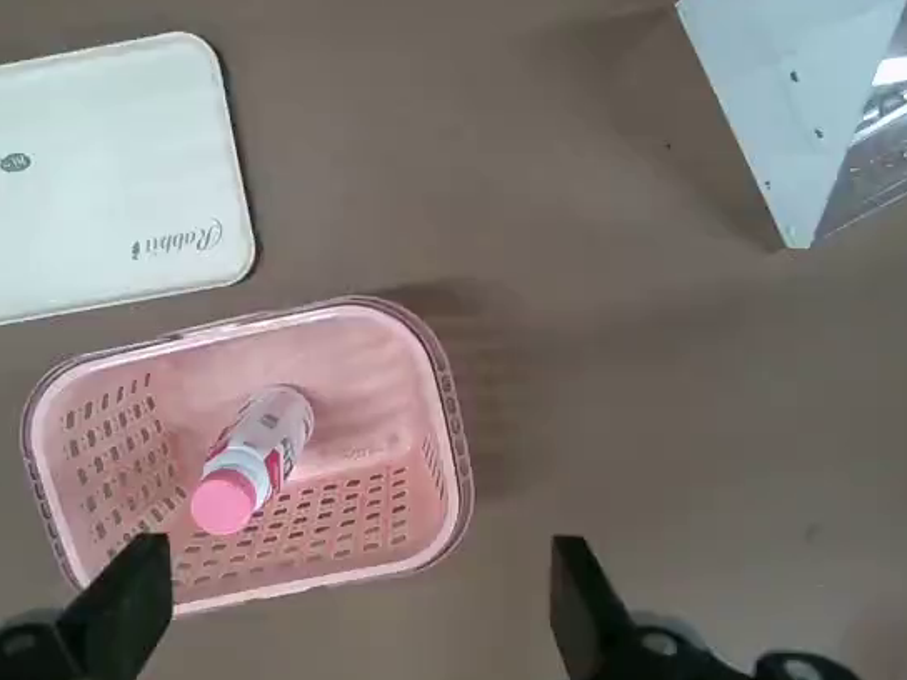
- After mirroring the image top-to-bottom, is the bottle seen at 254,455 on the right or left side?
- left
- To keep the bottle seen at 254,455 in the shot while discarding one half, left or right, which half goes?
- right
